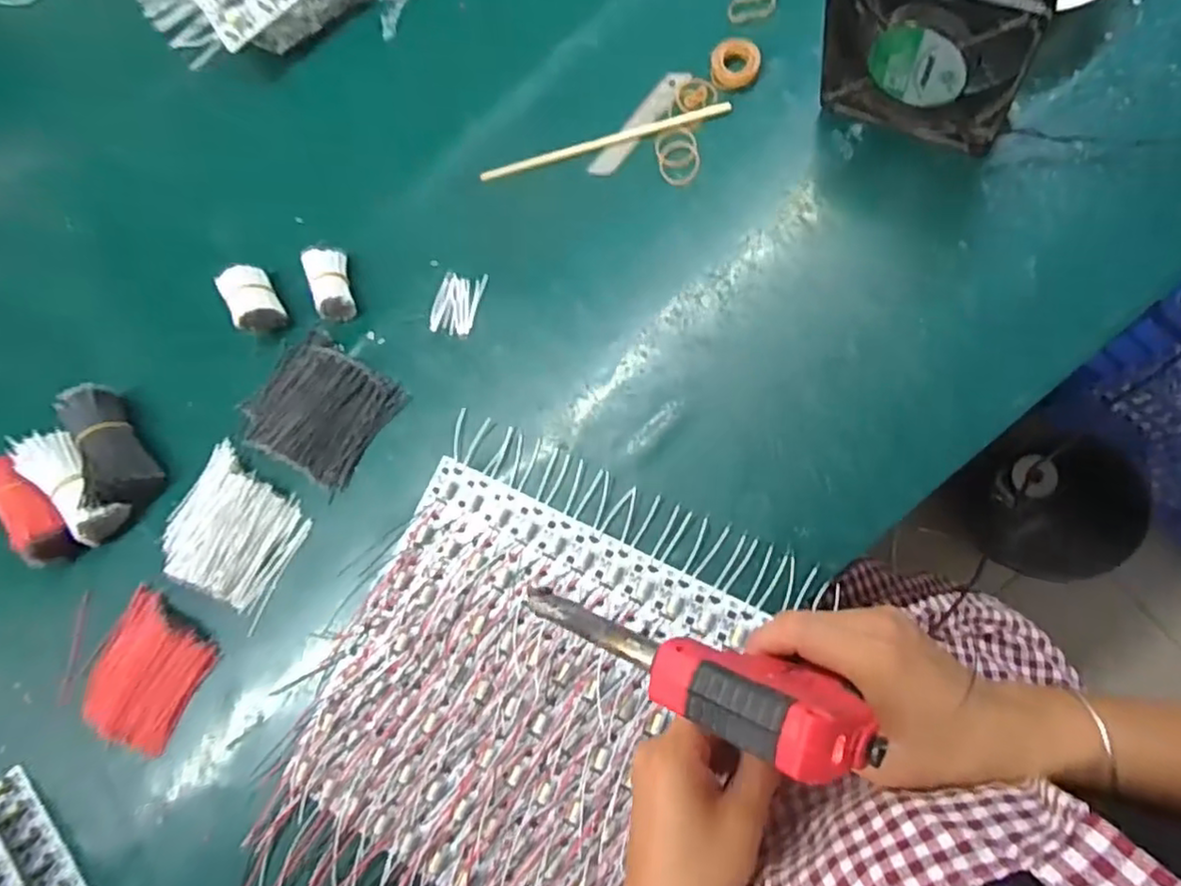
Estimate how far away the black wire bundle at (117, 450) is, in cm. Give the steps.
Endpoints: (89, 384), (136, 516)
Physical size ≈ 10.8 cm
Apparent size = sqrt((136 - 89)^2 + (516 - 384)^2) = 140 px
Focal length ≈ 660 px
Distance = focal length * physical size / apparent size = 660 * 10.8 / 140 = 50.9 cm
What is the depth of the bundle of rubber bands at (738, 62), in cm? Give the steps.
Endpoints: (735, 37), (735, 92)
Physical size ≈ 4.0 cm
Apparent size = 92 - 37 = 55 px
Distance = focal length * physical size / apparent size = 660 * 4.0 / 55 = 48.0 cm
